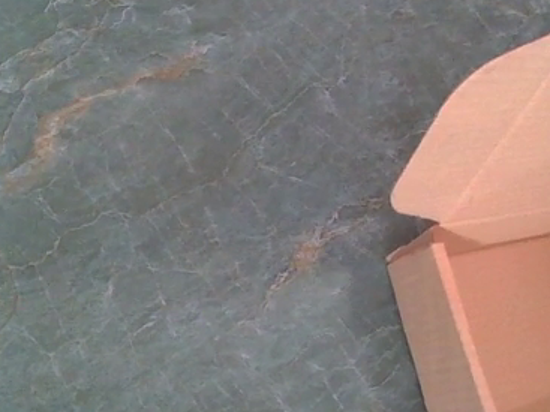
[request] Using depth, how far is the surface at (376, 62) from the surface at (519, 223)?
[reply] 11.1 cm
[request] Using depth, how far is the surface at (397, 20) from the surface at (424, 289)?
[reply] 15.9 cm
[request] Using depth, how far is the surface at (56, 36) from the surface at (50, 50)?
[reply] 0.7 cm
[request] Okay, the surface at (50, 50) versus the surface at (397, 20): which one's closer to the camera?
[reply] the surface at (50, 50)
